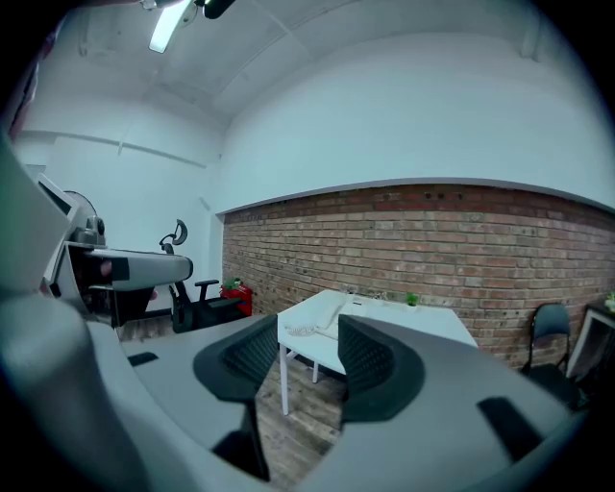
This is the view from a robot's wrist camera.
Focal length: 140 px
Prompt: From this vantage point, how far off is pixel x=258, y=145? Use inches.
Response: about 51.4 in

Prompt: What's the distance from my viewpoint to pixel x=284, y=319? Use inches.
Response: about 22.1 in

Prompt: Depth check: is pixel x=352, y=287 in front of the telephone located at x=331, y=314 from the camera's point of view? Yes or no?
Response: no

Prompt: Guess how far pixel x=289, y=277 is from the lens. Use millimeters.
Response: about 1176 mm

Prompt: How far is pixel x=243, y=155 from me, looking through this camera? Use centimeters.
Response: about 145.7 cm

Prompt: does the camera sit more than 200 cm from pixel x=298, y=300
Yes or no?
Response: no

